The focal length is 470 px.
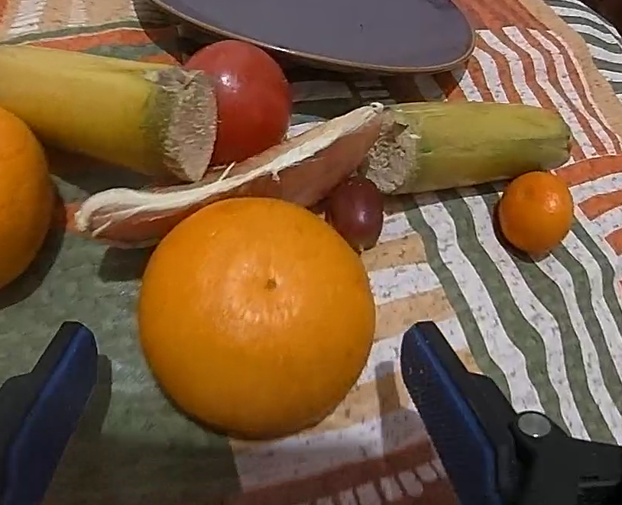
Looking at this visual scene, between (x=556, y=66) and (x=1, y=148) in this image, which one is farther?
(x=556, y=66)

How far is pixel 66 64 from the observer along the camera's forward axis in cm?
13.1

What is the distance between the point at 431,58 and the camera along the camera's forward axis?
20.6cm

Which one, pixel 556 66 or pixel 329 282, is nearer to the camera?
pixel 329 282

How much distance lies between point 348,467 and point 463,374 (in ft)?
0.175

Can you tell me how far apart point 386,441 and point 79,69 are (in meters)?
0.150

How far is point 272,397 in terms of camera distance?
0.348ft

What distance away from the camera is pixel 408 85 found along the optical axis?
0.730ft

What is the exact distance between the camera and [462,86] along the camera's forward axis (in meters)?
0.230

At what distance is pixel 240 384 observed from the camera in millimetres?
103

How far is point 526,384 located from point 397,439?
53 mm

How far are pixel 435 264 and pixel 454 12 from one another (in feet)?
0.576

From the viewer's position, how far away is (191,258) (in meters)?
0.108

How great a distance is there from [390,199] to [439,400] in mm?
107

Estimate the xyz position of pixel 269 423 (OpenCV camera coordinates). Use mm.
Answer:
(-9, 42, 111)

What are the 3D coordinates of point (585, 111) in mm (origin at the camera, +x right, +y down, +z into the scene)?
(182, -85, 259)

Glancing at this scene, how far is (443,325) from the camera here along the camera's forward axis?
157 mm

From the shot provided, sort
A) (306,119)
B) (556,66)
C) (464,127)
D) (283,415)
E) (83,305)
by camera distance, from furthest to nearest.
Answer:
(556,66) → (306,119) → (464,127) → (83,305) → (283,415)

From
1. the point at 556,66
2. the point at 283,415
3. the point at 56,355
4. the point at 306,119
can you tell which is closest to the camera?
the point at 56,355

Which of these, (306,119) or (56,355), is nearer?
(56,355)

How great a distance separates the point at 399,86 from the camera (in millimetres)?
220

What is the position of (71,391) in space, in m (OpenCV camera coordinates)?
(-0.050, 0.031, 0.088)
